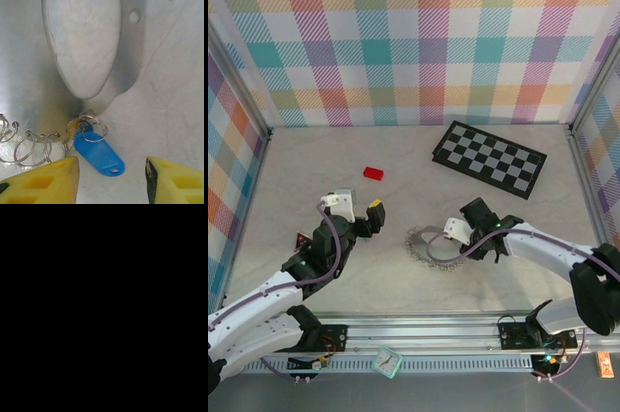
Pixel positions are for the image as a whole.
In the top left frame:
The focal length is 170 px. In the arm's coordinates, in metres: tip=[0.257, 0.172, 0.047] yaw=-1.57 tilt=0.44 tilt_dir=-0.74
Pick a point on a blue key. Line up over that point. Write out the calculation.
Blue key: at (99, 157)
Going straight down, the gripper lands at: (100, 147)
Gap right in the image ≈ -0.001 m
Gap up in the image ≈ -0.008 m
Image right, in the arm's axes = (cos(yaw), sin(yaw)) = (cos(-1.57), sin(-1.57)) = (0.001, -1.000)
Image up, in the arm's axes = (-sin(yaw), cos(yaw)) = (1.000, 0.001)
Move = gap right × image right + gap up × image up = -0.001 × (0.001, -1.000) + (-0.008) × (1.000, 0.001) = (-0.008, 0.001) m
Goal = tip + move = (0.257, 0.172) + (-0.008, 0.001) = (0.249, 0.173) m
Distance to move = √((-0.008)² + 0.001²) = 0.008 m
Lined up to begin with (within 0.02 m)? 0.008 < 0.02, so yes
